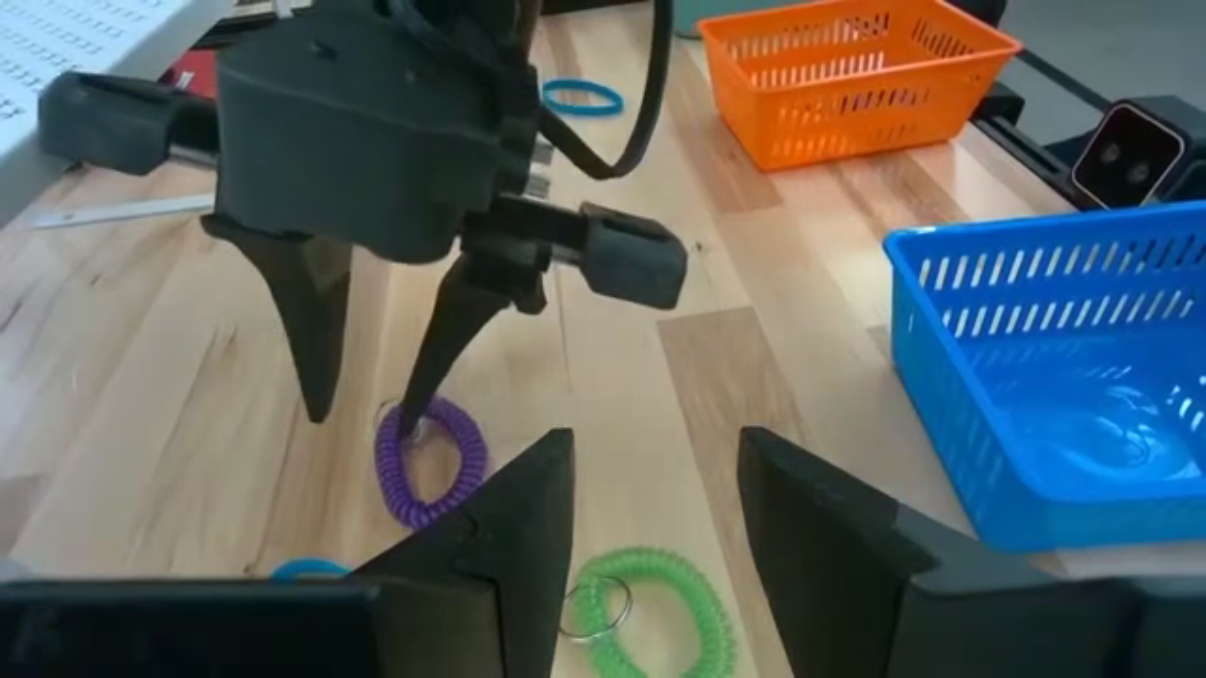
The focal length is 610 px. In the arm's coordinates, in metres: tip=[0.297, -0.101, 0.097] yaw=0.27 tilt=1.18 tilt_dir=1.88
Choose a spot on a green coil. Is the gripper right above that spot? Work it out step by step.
Green coil: at (649, 601)
Spot straight below the gripper: (675, 669)
Gap right in the picture ≈ -0.007 m
Gap up in the picture ≈ 0.021 m
Picture right, in the arm's axes = (cos(yaw), sin(yaw)) = (cos(0.27), sin(0.27)) = (0.964, 0.267)
Picture up, in the arm's axes = (-sin(yaw), cos(yaw)) = (-0.267, 0.964)
Move = gap right × picture right + gap up × picture up = -0.007 × (0.964, 0.267) + 0.021 × (-0.267, 0.964) = (-0.012, 0.018) m
Target = tip + move = (0.297, -0.101) + (-0.012, 0.018) = (0.285, -0.083) m
Length of the move = √((-0.012)² + 0.018²) = 0.022 m
Lined up (within 0.02 m)? 0.022 ≥ 0.02, so no
